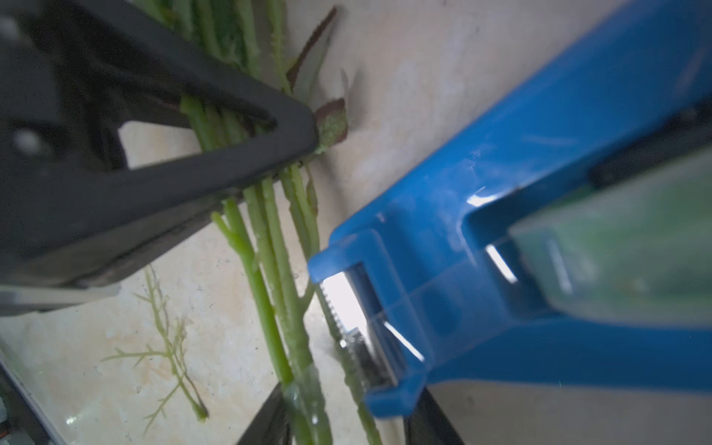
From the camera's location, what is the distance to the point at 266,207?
7.8 cm

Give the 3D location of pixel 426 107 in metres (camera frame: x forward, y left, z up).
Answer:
(0.082, -0.025, 0.038)

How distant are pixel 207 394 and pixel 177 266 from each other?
0.245 feet

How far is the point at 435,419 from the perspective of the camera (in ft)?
0.227

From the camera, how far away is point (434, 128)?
0.082 m

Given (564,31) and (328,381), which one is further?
(328,381)

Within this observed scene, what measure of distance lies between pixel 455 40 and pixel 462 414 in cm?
11.8

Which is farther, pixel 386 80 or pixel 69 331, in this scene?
pixel 69 331

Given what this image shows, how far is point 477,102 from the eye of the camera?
0.251ft

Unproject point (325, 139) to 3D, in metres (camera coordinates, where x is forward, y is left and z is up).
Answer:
(0.083, 0.009, 0.028)

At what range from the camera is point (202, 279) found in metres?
0.140

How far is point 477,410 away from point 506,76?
103mm

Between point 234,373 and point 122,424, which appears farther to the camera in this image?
point 122,424

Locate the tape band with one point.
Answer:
(304, 393)

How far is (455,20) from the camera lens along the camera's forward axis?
76mm

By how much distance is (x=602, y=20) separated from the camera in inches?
2.51

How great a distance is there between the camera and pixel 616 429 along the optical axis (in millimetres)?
73

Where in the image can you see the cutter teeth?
(337, 316)

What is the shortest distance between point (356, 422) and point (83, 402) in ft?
0.930
